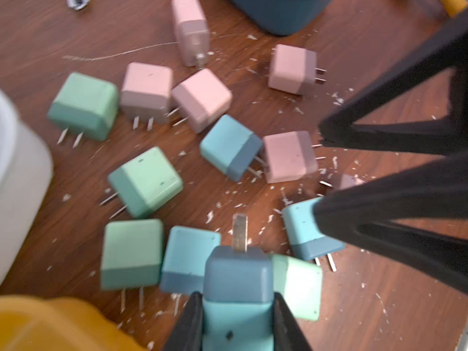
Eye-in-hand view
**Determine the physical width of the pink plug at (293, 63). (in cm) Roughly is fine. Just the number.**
5

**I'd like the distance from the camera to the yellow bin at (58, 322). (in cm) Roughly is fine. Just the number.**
11

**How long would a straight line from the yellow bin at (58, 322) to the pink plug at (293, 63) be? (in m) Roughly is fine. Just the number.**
0.27

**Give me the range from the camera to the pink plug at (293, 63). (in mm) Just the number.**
237

